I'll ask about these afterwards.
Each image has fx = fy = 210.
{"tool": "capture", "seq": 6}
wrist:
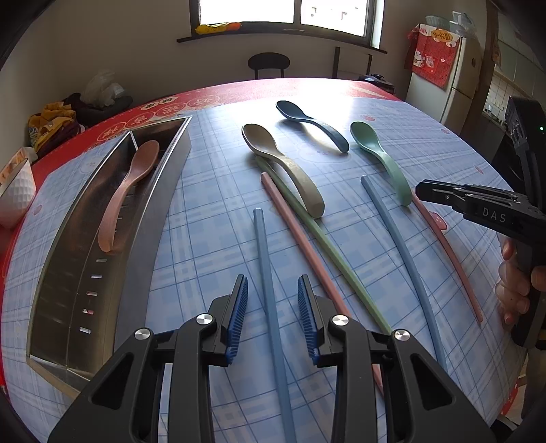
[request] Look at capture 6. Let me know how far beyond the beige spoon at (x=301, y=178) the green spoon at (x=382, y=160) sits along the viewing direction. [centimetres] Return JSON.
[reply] {"estimate_cm": 3.0}
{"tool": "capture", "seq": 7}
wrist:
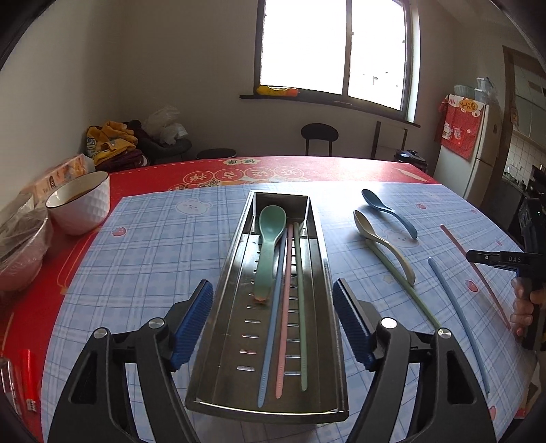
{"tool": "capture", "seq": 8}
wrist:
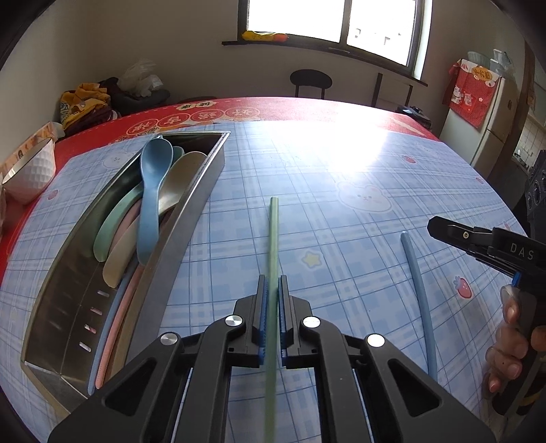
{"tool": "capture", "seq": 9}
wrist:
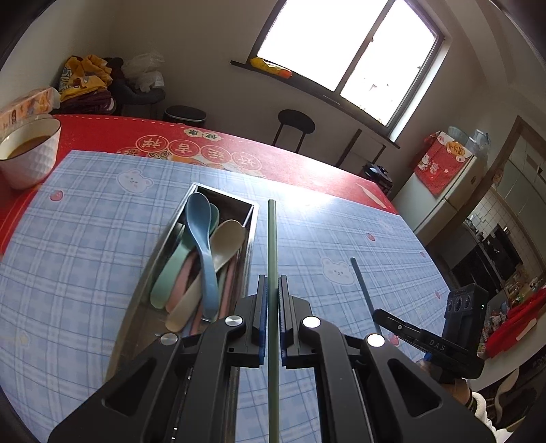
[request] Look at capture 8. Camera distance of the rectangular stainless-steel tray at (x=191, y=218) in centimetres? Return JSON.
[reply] {"estimate_cm": 15.7}
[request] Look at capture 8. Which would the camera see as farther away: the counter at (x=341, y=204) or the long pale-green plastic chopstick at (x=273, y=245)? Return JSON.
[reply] {"estimate": "counter"}
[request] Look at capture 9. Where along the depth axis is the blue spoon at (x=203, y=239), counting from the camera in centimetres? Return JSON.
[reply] {"estimate_cm": 22.4}
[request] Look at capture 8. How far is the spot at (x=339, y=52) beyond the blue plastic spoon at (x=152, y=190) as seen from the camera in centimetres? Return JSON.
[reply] {"estimate_cm": 75.7}
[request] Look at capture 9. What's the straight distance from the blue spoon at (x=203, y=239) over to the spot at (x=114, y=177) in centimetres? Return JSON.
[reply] {"estimate_cm": 19.9}
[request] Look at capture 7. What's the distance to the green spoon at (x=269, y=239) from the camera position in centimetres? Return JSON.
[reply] {"estimate_cm": 24.6}
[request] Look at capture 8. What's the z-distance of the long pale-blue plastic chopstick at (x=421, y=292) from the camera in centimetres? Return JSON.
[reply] {"estimate_cm": 13.2}
